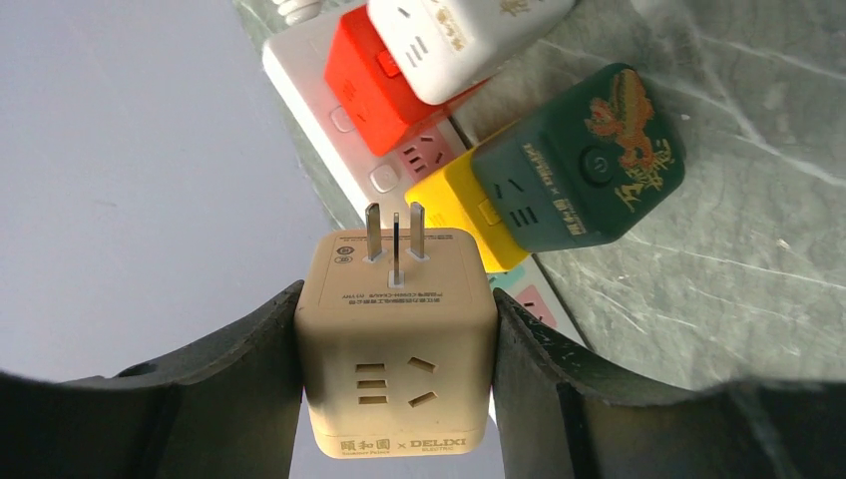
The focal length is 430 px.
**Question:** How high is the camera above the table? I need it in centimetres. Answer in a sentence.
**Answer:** The camera is 17.4 centimetres above the table.

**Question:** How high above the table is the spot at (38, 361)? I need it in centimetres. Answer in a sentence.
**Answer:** Relative to the table, the height of the spot at (38, 361) is 35.5 centimetres.

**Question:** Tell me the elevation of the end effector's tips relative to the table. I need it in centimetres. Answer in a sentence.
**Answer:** The tool tip's height over the table is 12.5 centimetres.

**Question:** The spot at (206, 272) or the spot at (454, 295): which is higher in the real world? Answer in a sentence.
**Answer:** The one that's higher is the spot at (206, 272).

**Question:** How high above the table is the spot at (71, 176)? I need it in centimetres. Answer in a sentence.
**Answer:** Measured up from the table, the spot at (71, 176) is at 22.0 centimetres.

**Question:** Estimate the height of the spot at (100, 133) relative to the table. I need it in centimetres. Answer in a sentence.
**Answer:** Measured up from the table, the spot at (100, 133) is at 17.6 centimetres.

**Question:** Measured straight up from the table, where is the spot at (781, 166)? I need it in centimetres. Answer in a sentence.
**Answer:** Measured up from the table, the spot at (781, 166) is at 0.0 centimetres.

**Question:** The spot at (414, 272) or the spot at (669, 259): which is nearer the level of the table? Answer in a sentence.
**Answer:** Of the spot at (414, 272) and the spot at (669, 259), the spot at (669, 259) is lower.

